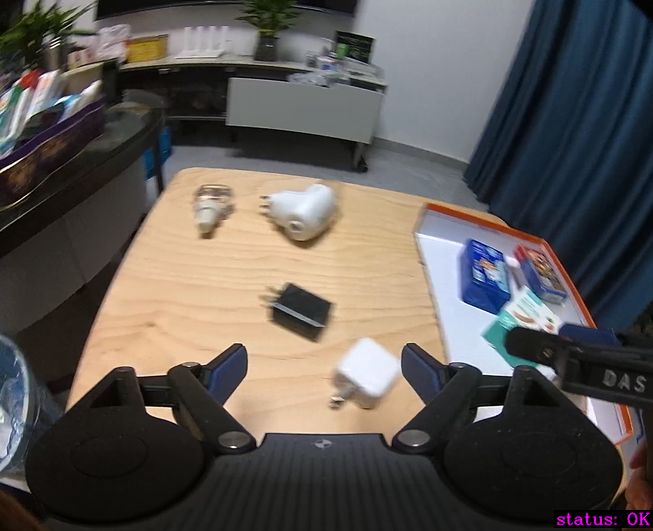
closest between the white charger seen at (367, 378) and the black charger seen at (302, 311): white charger
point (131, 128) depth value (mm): 364
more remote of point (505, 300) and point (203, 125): point (203, 125)
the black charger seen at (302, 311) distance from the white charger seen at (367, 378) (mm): 76
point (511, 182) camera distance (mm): 1243
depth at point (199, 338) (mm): 227
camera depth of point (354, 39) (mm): 1109
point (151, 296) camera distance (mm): 242
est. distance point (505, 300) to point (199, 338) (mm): 307
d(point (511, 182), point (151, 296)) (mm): 1552
